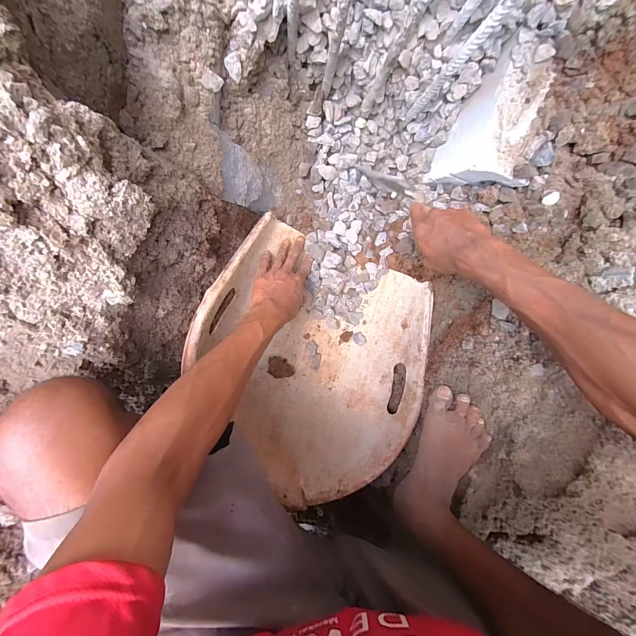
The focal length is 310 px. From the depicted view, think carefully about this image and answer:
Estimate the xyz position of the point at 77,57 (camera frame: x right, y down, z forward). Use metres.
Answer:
(-0.239, -0.260, 0.290)

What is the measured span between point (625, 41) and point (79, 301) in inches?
30.15

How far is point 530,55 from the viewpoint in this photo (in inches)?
16.51

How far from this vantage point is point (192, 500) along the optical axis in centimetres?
33.8

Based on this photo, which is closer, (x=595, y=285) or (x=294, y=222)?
(x=595, y=285)

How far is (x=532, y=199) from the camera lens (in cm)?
48.5

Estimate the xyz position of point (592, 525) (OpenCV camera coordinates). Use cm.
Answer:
(35.2, 26.3, 42.5)

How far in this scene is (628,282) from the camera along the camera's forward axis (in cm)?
38.7

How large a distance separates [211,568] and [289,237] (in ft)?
1.592

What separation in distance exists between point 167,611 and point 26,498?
0.570 feet

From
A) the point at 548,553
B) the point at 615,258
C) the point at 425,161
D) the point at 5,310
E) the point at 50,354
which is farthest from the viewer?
the point at 425,161

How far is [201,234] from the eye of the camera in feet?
1.279

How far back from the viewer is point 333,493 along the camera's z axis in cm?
49.6

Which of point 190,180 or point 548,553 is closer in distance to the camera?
point 190,180

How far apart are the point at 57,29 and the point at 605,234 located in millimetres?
661

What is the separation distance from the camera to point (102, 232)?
0.957 ft

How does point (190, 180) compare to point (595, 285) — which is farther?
point (595, 285)

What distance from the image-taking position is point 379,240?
0.591 metres

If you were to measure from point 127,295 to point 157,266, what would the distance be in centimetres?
6.0

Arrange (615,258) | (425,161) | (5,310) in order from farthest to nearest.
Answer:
(425,161) > (615,258) > (5,310)

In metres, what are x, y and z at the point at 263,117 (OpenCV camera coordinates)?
(-0.086, -0.316, 0.465)

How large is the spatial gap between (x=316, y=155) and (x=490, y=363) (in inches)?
17.86

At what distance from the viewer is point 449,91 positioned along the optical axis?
1.621 feet
